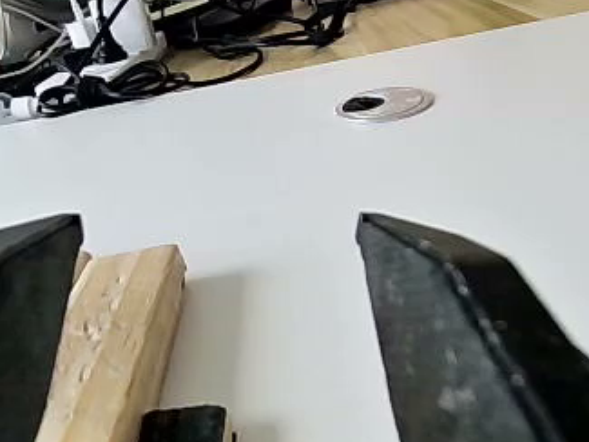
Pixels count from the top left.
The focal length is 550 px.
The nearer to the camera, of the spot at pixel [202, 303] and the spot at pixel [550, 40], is the spot at pixel [202, 303].
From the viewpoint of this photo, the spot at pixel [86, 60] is 53.8 centimeters away.
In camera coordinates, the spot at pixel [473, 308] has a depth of 6.7 centimeters.
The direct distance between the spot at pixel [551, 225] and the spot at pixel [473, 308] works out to 17.1 centimeters.
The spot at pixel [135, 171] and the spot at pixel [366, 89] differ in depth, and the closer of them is the spot at pixel [135, 171].
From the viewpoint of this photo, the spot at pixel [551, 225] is 22.1 centimeters away.
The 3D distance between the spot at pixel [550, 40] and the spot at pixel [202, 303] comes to 33.7 centimeters.
